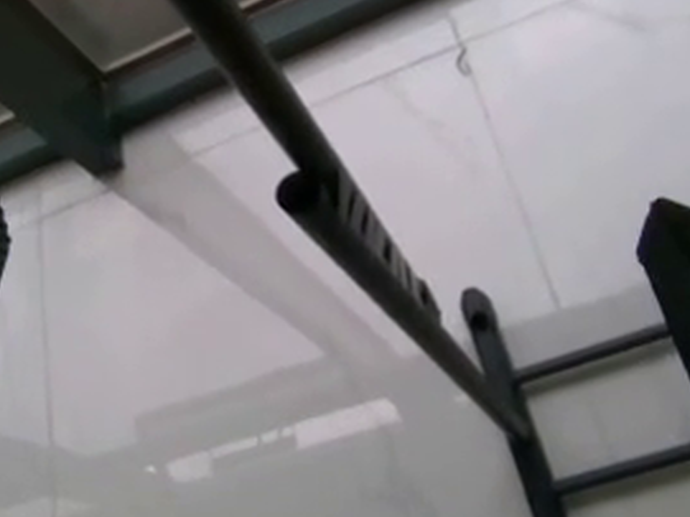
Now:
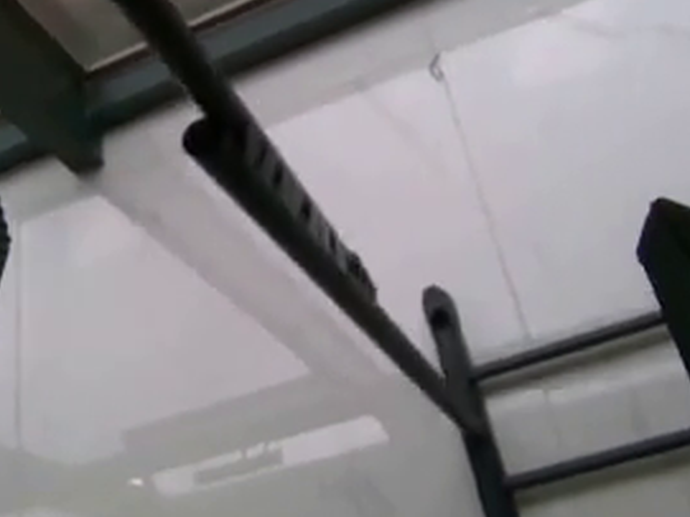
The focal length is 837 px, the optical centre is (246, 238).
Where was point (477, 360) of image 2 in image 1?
[518, 363]
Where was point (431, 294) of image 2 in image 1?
[470, 296]
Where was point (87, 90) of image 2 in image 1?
[105, 91]
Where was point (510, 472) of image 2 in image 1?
[558, 476]
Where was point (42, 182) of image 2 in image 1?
[60, 186]
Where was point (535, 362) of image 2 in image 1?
[578, 365]
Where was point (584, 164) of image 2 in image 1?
[620, 159]
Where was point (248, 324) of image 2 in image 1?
[280, 329]
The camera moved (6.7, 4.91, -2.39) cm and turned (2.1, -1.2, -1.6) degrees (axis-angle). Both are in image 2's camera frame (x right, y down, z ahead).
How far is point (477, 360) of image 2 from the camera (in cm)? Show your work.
In image 1: (518, 363)
Lens distortion: small
With the camera's turn undone = (518, 363) rotated by (-2.1, 1.2, 1.6) degrees = (535, 403)
Parallax in x = 535 - 477 = 58 px
Pixels from centre = 535 - 246 = 289 px
Depth = (focal length * move right - pixels from centre * move ahead) / parallax = (837 * 6.7 - 289 * (-2.39)) / 58 = (5607.9 - (-690.71)) / 58 = 6298.61 / 58 = 108.6 cm
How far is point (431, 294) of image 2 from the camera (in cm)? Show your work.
In image 1: (470, 296)
Lens distortion: small
With the camera's turn undone = (470, 296) rotated by (-2.1, 1.2, 1.6) degrees = (488, 334)
Parallax in x = 488 - 431 = 57 px
Pixels from centre = 488 - 246 = 242 px
Depth = (focal length * move right - pixels from centre * move ahead) / parallax = (837 * 6.7 - 242 * (-2.39)) / 57 = (5607.9 - (-578.38)) / 57 = 6186.28 / 57 = 108.5 cm
